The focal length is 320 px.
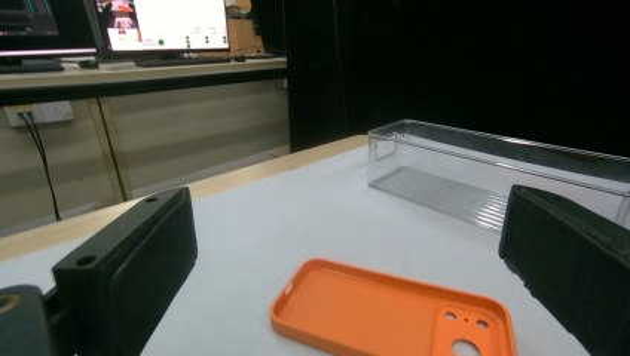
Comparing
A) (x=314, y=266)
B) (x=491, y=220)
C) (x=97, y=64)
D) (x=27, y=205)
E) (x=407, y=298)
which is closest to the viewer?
(x=407, y=298)

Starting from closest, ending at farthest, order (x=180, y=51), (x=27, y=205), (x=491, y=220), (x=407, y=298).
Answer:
(x=407, y=298) < (x=491, y=220) < (x=27, y=205) < (x=180, y=51)

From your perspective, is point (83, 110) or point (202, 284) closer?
point (202, 284)

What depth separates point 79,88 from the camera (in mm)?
830

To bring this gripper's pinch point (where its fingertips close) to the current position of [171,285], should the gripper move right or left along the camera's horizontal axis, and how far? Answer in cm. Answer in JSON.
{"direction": "left", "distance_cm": 4.6}

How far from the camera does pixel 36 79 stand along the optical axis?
0.911 metres

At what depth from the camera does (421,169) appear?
14.18 inches

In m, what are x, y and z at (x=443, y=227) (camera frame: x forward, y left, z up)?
(0.330, -0.133, -0.052)

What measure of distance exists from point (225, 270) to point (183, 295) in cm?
3.8

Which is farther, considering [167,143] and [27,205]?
[167,143]

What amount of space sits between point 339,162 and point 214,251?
0.870ft

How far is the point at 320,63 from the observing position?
4.537 ft

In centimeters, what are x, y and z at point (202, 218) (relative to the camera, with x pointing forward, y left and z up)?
(34.3, 11.9, -4.4)

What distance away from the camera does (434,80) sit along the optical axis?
106.3 cm

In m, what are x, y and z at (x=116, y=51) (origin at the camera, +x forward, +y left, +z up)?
(1.450, 0.898, 0.576)

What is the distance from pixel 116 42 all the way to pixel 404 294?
168.7 centimetres

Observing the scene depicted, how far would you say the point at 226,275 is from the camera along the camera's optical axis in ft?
0.861

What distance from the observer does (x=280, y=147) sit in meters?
1.885

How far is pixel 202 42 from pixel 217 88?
13.84 inches

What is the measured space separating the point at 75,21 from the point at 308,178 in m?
1.484

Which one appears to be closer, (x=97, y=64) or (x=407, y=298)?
(x=407, y=298)

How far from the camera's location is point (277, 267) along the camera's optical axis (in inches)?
10.71

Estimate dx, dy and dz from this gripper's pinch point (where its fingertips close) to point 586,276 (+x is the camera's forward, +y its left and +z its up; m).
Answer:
(-0.047, -0.045, -0.014)

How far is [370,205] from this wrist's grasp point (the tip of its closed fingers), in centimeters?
26.9

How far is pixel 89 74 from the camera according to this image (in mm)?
1026

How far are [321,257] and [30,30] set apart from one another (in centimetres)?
162.8

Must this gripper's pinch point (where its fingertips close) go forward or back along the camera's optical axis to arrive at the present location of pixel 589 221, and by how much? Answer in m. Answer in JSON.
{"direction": "back", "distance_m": 0.043}
